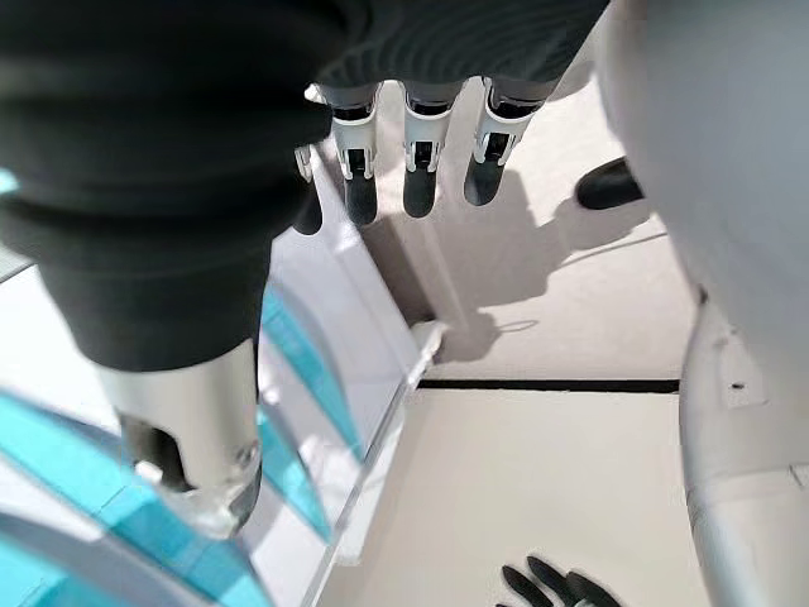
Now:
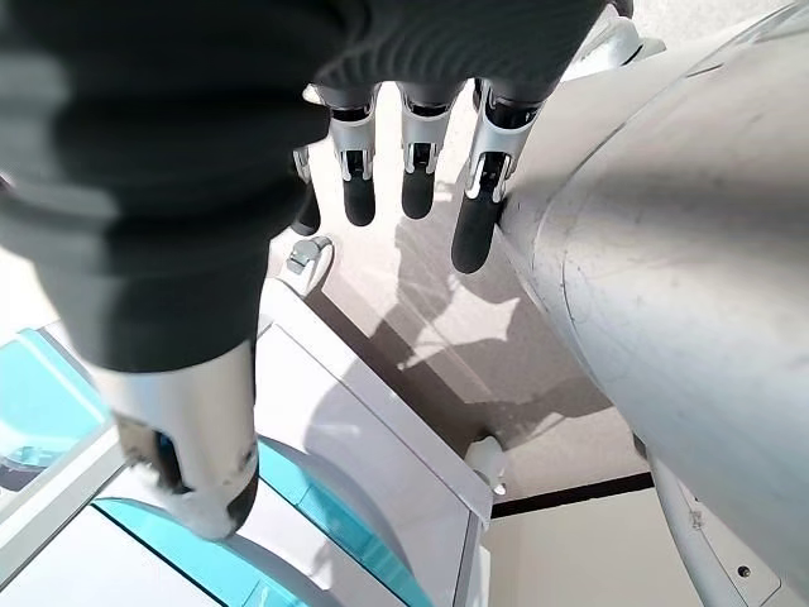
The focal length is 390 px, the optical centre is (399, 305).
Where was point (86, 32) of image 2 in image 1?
on the gripper
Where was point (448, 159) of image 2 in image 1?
hidden
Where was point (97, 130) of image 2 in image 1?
on the gripper
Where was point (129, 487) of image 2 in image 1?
hidden
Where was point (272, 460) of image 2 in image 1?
hidden
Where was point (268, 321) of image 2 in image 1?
hidden
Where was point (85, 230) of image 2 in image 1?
moved
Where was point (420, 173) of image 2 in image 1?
on the gripper
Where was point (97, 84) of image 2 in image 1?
on the gripper
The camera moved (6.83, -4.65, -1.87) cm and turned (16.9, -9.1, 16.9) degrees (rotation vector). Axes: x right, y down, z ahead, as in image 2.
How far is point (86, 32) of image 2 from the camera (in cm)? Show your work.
Match in image 1: it moves with the camera, so can't triangulate
Depth by eye ≈ 3.5 cm
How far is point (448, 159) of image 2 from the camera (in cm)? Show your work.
Match in image 1: hidden, so can't triangulate
Depth by eye ≈ 64.2 cm
